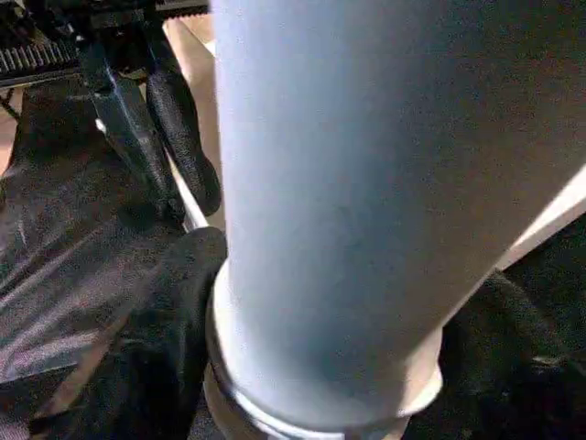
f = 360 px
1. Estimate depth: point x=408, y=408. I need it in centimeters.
Approximately 7.8cm.
